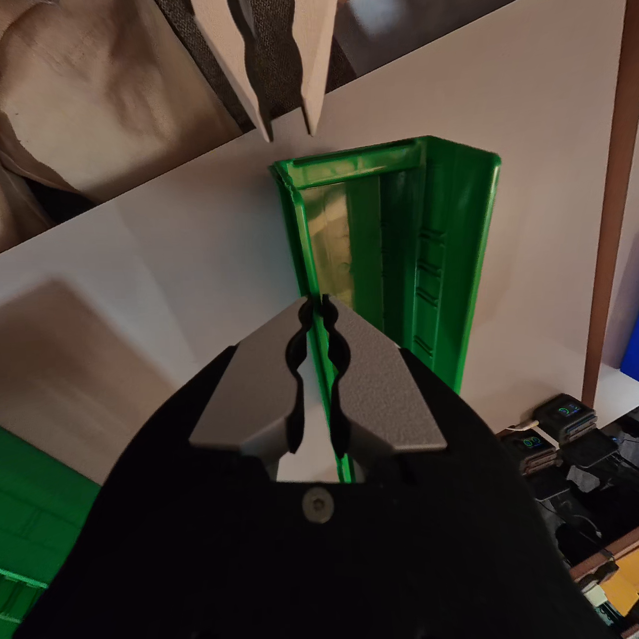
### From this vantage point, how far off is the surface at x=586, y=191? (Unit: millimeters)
The surface at x=586, y=191 sits about 330 millimeters away.

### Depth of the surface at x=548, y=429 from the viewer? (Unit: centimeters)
The surface at x=548, y=429 sits about 48.4 centimeters away.

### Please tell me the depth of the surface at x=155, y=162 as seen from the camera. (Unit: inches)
Its depth is about 11.6 inches.

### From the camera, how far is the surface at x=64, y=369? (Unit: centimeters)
About 25.5 centimeters from the camera.

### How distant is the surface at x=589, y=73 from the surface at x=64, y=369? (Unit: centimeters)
Looks like 59.5 centimeters.

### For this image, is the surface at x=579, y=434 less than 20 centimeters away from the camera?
Nope

